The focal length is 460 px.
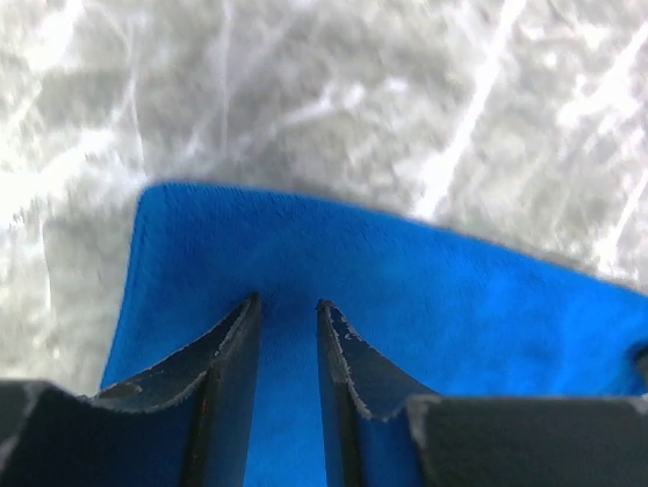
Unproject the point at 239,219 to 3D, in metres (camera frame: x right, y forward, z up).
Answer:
(-0.026, 0.137, 0.007)

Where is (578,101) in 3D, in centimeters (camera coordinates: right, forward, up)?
(9.6, 17.5, 5.3)

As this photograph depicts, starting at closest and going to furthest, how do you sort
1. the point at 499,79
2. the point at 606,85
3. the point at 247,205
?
the point at 247,205 → the point at 499,79 → the point at 606,85

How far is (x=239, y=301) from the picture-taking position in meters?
0.149

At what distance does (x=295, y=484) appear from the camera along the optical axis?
7.64 inches

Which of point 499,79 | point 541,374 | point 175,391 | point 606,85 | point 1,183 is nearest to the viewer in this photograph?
point 175,391

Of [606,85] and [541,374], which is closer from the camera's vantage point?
[606,85]

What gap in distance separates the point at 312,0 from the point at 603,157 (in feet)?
0.462

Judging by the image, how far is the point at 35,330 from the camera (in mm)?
129

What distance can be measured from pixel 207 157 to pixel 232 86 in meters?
0.021

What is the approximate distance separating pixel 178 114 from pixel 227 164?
1.9 centimetres

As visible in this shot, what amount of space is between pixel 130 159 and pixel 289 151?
4.5 centimetres

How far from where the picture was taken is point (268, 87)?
128 millimetres

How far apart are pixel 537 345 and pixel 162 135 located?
193 millimetres

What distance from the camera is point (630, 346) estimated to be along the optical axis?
25.1 centimetres

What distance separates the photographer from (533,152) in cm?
17.6

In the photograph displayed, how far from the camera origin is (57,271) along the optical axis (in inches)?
4.90

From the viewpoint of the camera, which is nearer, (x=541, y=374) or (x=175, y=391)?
(x=175, y=391)

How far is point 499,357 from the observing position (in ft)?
0.698

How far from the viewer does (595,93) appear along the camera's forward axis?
176 millimetres

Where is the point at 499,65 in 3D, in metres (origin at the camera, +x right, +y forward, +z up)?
(0.059, 0.155, 0.059)

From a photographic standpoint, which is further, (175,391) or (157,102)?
(157,102)

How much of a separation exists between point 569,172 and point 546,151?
19 mm
